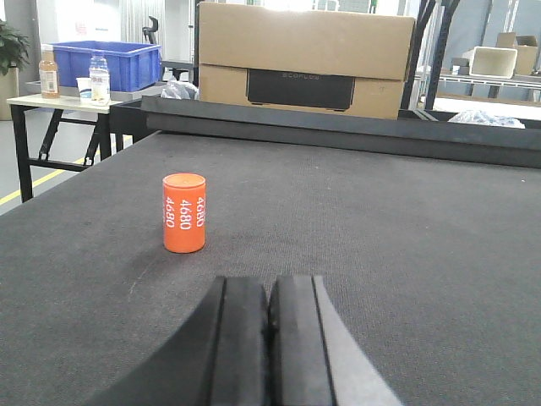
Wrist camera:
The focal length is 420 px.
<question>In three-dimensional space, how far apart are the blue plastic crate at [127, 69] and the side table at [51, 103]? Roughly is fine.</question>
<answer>~30cm</answer>
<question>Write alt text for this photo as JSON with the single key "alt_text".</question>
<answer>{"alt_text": "A gripper's view of a small item marked 4680 on a dark work surface, with a large cardboard box and other items behind it."}</answer>
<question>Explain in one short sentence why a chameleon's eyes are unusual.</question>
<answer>A chameleon can move each of its eyes independently of the other.</answer>
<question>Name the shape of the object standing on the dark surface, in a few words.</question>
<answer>A short cylinder</answer>
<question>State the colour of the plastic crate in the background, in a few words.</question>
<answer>Blue</answer>
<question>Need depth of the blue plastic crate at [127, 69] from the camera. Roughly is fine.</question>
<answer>~162cm</answer>
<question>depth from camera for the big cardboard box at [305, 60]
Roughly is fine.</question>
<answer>~93cm</answer>
